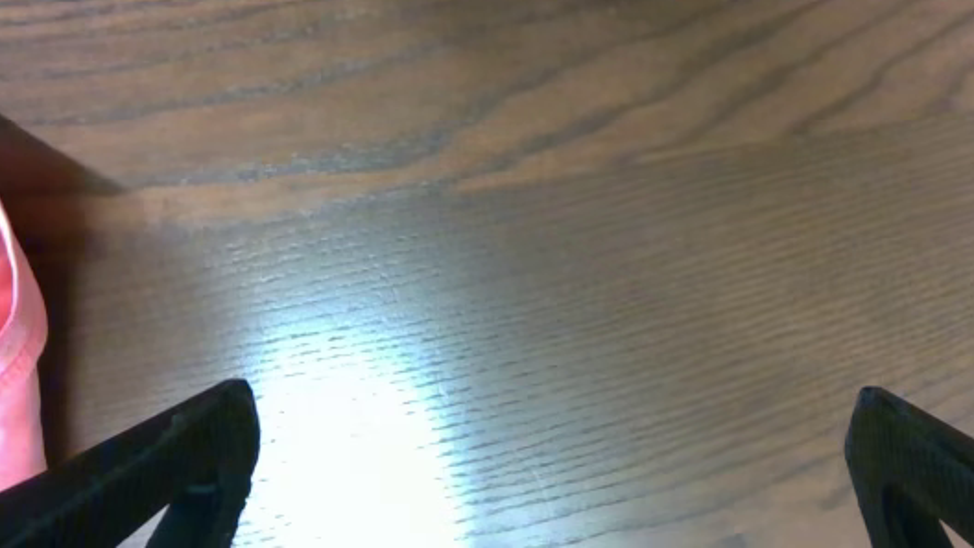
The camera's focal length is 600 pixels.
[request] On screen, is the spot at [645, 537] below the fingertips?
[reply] yes
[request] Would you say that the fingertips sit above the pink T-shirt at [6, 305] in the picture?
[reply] no
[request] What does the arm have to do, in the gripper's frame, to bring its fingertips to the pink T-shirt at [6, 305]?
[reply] 18.8 centimetres left / 4.2 centimetres down / 9.9 centimetres forward
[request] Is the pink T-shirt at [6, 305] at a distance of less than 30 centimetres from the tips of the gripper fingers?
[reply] yes
